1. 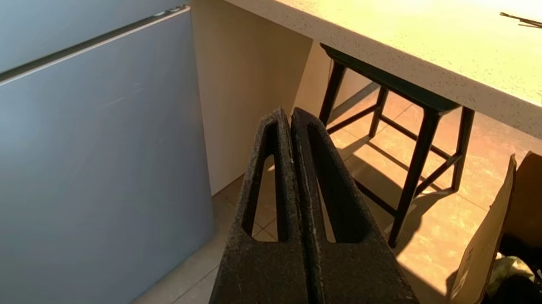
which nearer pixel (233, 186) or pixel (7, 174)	pixel (7, 174)
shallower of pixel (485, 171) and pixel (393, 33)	pixel (393, 33)
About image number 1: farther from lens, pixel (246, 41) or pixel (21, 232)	pixel (246, 41)
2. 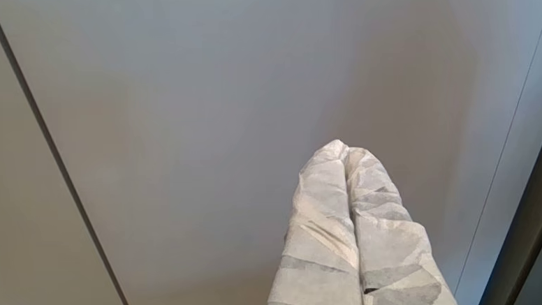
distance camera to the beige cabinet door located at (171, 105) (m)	0.368
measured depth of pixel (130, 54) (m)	0.337
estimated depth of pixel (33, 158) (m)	0.365
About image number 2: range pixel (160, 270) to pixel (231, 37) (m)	0.260
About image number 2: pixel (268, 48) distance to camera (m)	0.361
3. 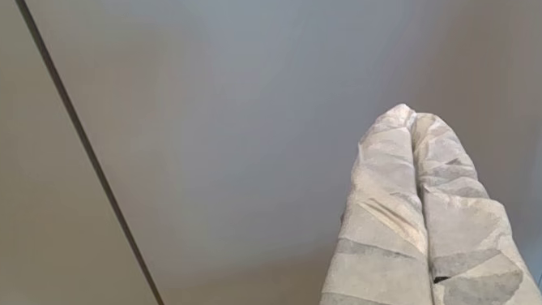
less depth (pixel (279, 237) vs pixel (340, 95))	pixel (340, 95)
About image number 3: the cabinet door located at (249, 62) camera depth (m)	0.375
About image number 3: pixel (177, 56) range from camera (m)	0.364
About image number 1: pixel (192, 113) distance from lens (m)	0.886
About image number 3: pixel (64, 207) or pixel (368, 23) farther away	pixel (64, 207)
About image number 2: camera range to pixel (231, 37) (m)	0.348
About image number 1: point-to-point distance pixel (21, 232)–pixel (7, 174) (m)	0.136
